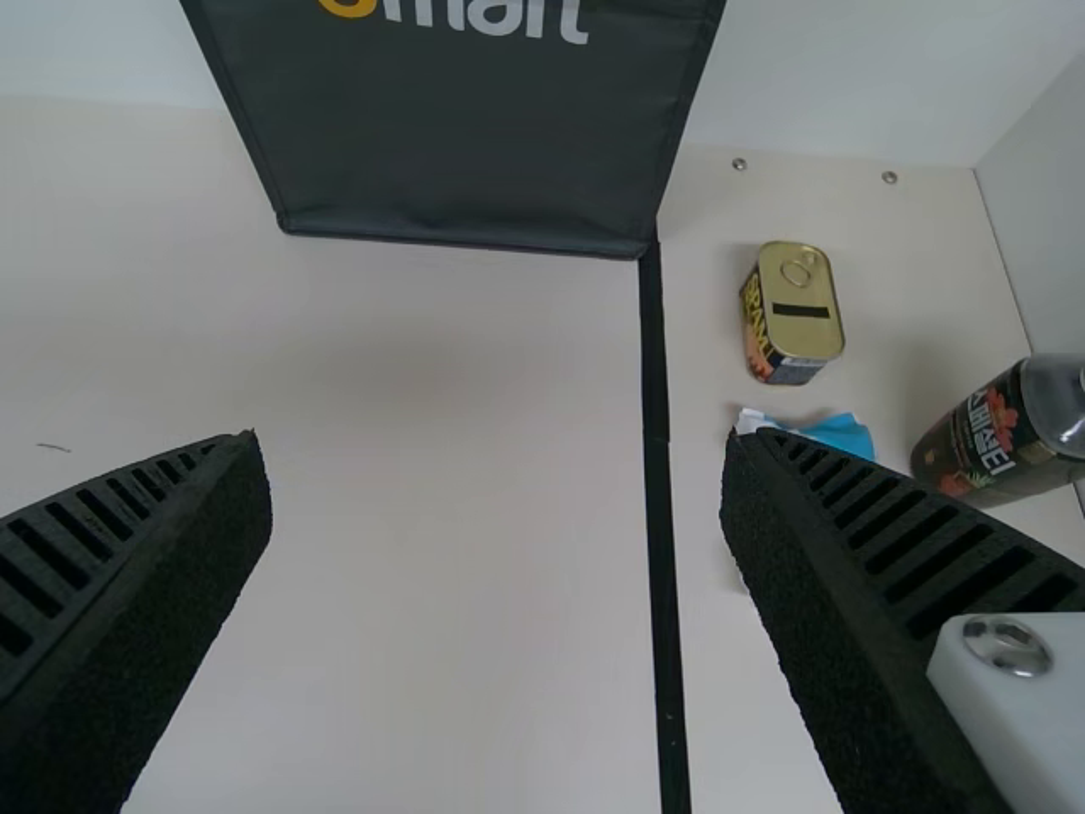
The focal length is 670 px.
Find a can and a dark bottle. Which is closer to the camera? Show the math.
Can: pixel (789, 295), depth ~ 47.7 cm
Dark bottle: pixel (1011, 441), depth ~ 38.2 cm
Compare the depths: 38.2 < 47.7
Closer: dark bottle
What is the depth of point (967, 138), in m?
0.574
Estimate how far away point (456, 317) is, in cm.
50.2
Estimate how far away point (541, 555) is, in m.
0.433
